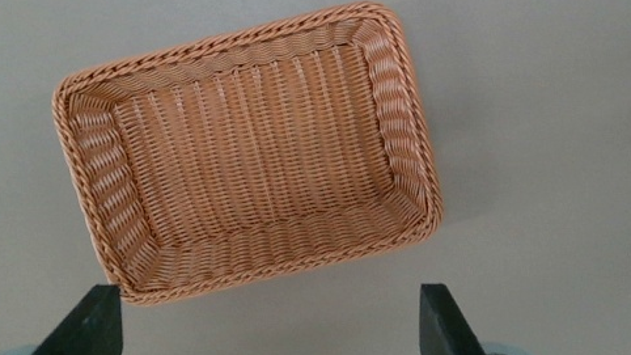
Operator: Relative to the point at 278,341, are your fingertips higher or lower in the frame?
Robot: higher
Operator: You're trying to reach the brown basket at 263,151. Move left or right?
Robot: left
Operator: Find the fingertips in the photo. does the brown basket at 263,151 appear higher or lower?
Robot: higher
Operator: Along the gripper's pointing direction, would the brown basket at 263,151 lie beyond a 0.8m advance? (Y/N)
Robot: N
